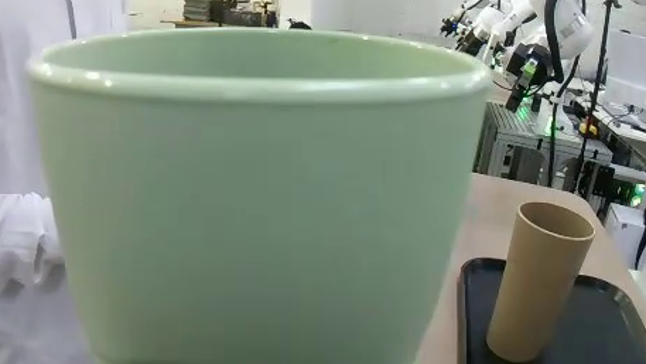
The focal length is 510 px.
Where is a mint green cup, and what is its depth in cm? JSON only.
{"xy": [260, 186], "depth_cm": 5.7}
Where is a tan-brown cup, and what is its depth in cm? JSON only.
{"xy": [553, 238], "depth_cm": 41.5}
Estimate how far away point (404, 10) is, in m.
4.551
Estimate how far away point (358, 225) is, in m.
0.061
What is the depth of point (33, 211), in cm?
49.3
